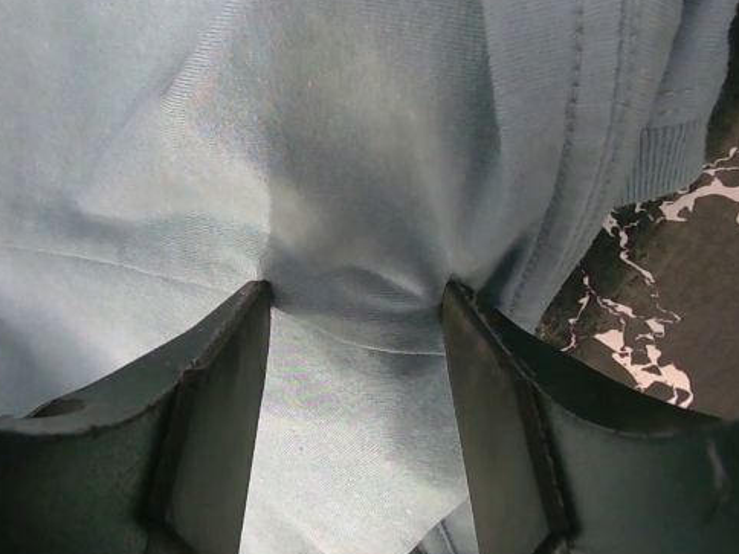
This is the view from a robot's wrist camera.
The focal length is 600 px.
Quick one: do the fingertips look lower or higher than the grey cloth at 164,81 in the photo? Lower
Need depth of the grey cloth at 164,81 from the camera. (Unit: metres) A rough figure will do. 0.14 meters
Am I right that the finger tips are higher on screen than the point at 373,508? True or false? True
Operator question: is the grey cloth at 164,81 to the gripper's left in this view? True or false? True
